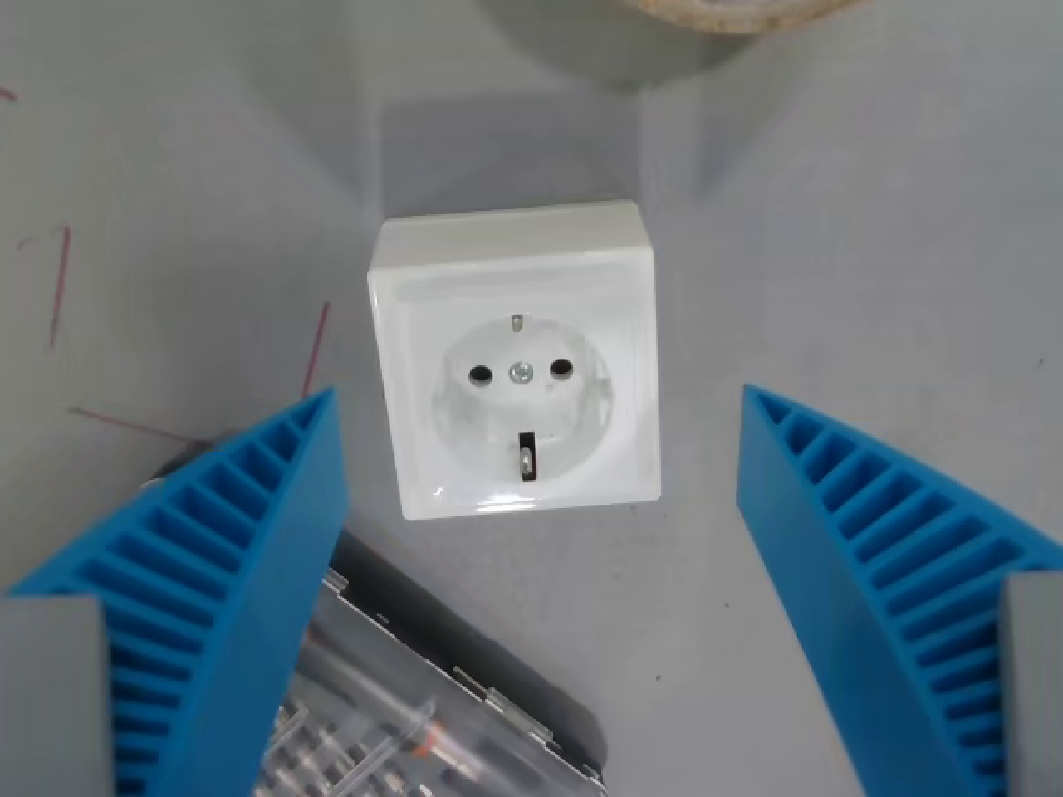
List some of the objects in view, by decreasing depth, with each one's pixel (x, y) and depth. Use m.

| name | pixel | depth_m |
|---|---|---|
| clear plastic case | [362, 713] | 0.292 |
| white power socket | [517, 349] | 0.232 |

